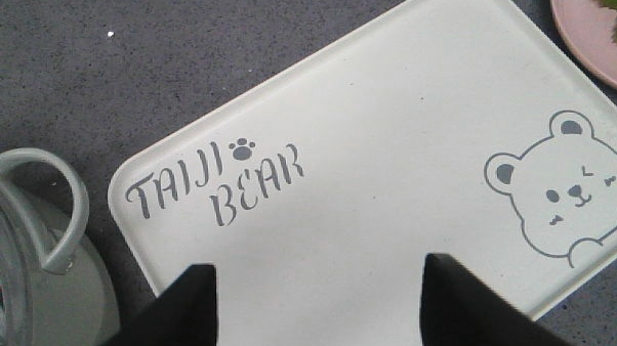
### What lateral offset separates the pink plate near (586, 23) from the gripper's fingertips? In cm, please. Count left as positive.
-24.2

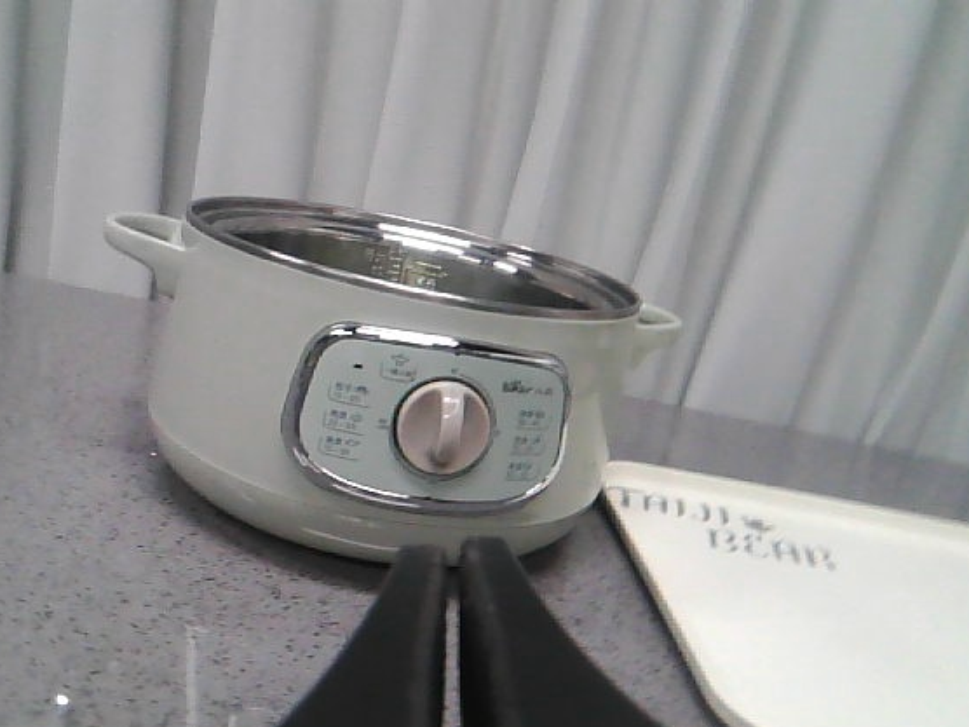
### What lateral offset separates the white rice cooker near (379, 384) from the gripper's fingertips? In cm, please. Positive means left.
2.3

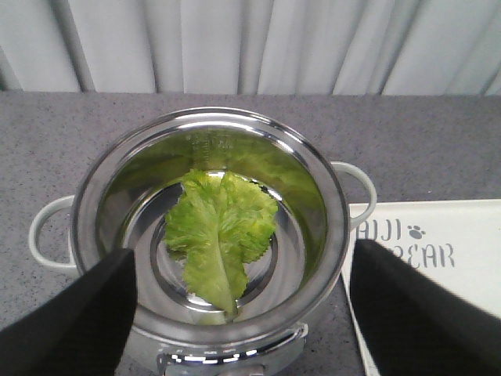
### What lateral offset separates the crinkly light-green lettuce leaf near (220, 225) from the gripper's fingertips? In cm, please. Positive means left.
1.7

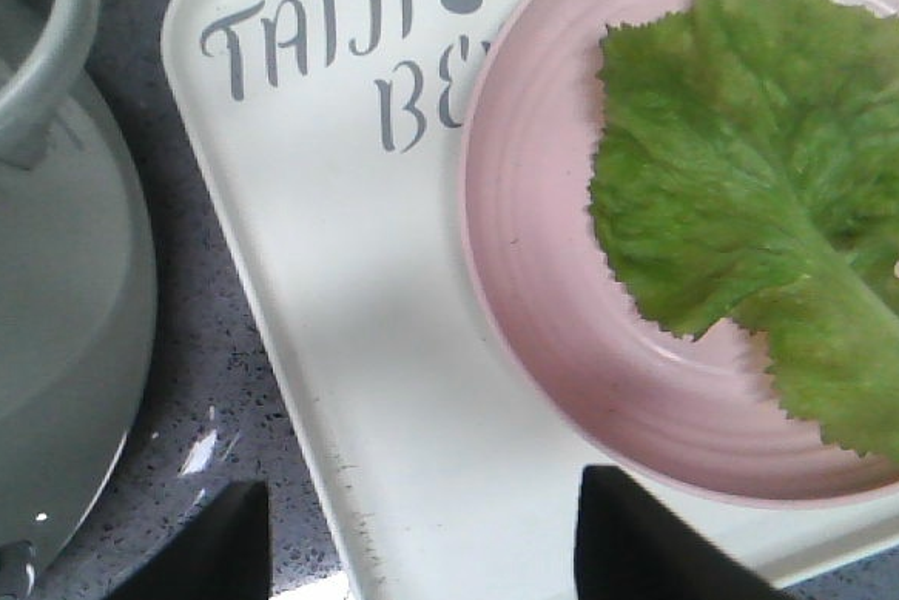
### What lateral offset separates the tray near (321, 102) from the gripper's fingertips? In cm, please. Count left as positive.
3.2

